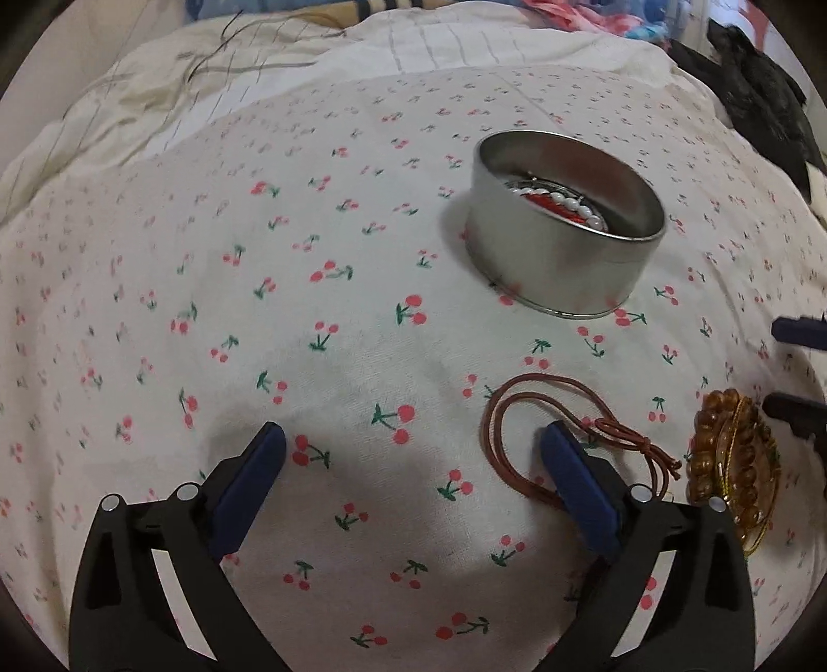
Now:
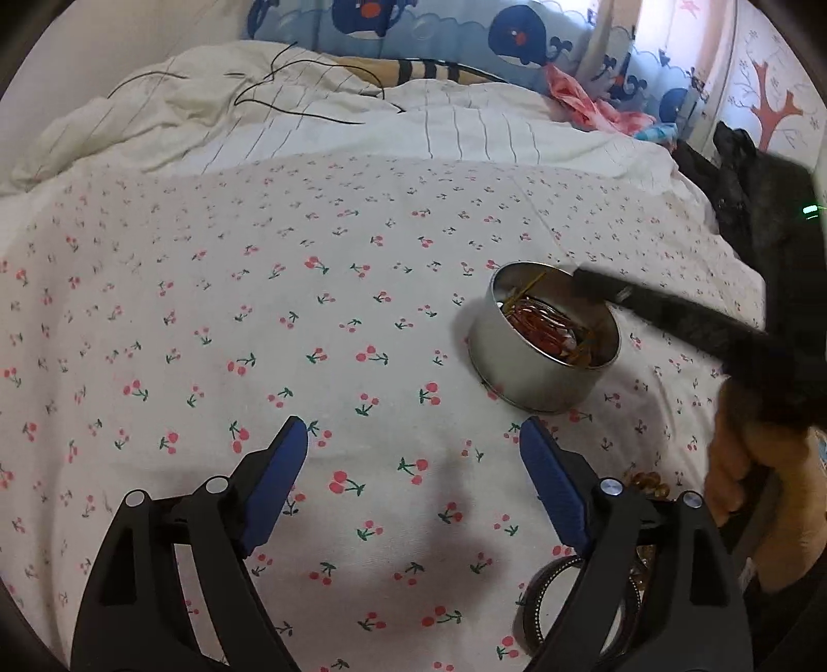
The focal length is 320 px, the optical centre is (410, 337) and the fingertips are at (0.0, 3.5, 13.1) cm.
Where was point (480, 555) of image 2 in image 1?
[505, 539]
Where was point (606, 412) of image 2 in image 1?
[661, 311]
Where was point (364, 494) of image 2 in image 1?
[333, 464]
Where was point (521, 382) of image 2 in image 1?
[545, 277]
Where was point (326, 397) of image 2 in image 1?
[276, 337]
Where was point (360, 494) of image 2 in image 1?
[329, 465]
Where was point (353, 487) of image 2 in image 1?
[317, 456]
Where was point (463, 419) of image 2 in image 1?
[463, 340]
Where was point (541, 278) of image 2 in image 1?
[547, 152]
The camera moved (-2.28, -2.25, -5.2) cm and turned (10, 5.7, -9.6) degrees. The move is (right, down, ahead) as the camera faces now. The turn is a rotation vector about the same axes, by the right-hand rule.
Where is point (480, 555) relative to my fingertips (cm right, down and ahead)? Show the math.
In image 1: (505, 539)
Lens distortion: too large to triangulate
Depth ~ 12.9 cm
Right of the camera ~ 3.5 cm
Down from the camera ~ 10.8 cm
From the fingertips = (right, down, depth) - fingertips = (3.5, 10.8, 12.9) - (0.0, 3.5, 13.1) = (3.5, 7.3, -0.2) cm
Between the fingers? no
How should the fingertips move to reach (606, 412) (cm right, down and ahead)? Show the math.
In image 1: (661, 311)
Lens distortion: too large to triangulate
Depth ~ 19.0 cm
Right of the camera ~ 13.8 cm
Down from the camera ~ 5.3 cm
From the fingertips = (right, down, depth) - fingertips = (13.8, 5.3, 19.0) - (0.0, 3.5, 13.1) = (13.8, 1.8, 5.9) cm
Between the fingers? no
